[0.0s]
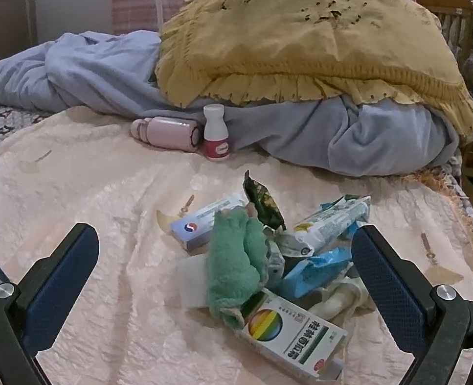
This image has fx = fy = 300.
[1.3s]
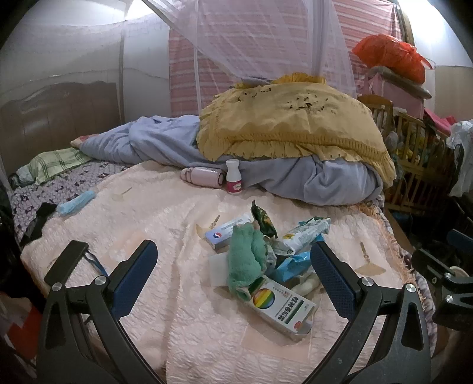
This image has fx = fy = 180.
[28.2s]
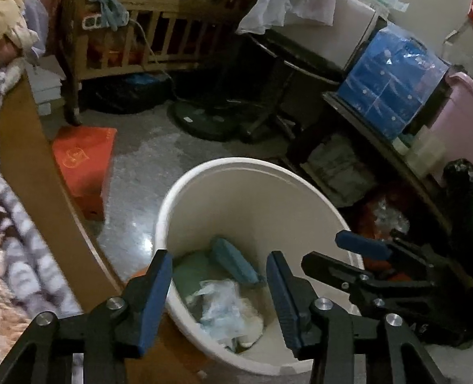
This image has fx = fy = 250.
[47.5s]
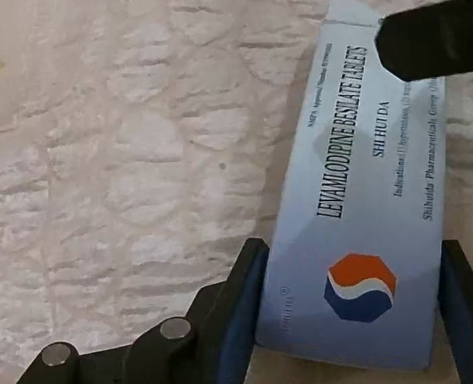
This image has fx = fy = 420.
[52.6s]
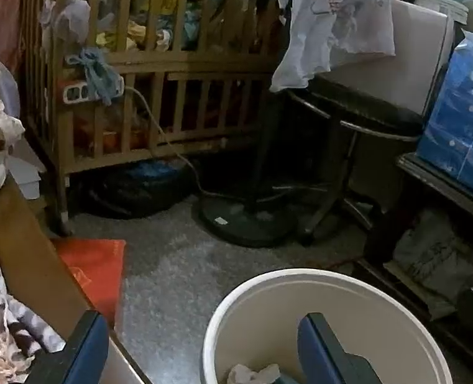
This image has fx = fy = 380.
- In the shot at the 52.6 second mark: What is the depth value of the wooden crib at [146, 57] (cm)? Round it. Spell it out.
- One hundred one centimetres
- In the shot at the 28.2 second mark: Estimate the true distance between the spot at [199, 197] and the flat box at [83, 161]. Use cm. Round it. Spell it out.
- Fifty-three centimetres
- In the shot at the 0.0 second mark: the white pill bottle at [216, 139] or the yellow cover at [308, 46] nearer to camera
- The yellow cover
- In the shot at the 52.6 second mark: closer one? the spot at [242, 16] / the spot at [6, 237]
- The spot at [6, 237]
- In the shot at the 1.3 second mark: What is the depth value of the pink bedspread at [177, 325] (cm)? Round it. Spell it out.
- Twenty-one centimetres
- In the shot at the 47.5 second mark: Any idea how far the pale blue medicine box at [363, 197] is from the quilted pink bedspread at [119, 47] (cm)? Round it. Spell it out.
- Twelve centimetres
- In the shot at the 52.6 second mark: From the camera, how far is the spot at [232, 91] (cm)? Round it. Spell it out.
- One hundred twenty-eight centimetres
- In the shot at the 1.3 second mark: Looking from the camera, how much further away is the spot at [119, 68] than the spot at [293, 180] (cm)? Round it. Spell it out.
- Eighty-nine centimetres
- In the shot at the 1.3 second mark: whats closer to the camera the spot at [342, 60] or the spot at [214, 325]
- The spot at [214, 325]
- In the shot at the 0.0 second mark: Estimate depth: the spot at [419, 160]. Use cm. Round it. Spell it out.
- Forty-six centimetres
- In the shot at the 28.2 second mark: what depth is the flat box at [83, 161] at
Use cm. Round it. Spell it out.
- Sixty-three centimetres
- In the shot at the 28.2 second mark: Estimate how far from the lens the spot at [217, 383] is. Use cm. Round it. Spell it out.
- Forty-nine centimetres
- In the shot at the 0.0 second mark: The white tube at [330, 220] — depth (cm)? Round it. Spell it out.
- Thirty-four centimetres
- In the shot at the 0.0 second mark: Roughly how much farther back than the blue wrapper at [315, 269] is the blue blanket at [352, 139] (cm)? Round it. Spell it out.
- Fifteen centimetres
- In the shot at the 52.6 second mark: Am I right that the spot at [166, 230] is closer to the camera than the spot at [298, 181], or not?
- Yes
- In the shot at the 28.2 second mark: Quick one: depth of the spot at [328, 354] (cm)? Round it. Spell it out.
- Six centimetres
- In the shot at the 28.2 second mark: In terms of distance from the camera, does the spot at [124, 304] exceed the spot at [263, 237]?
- No
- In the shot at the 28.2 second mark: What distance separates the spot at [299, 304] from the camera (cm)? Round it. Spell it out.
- Eight centimetres
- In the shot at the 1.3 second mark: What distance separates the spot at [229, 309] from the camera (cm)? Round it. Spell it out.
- Twenty-five centimetres
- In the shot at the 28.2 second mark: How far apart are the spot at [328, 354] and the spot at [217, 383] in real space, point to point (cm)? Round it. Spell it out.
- Sixty-three centimetres
